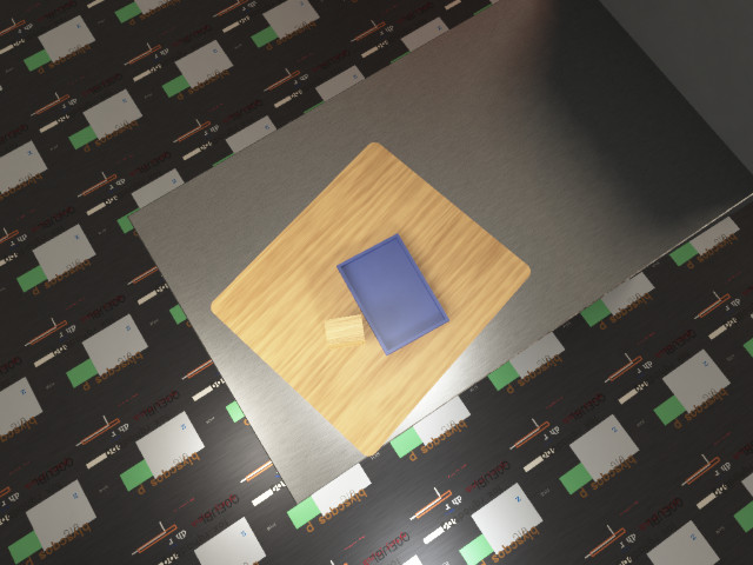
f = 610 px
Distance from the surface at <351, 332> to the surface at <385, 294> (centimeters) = 10.1
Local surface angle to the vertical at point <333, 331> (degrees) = 90
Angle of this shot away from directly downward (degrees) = 15
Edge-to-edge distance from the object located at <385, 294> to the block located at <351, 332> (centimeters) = 0.6
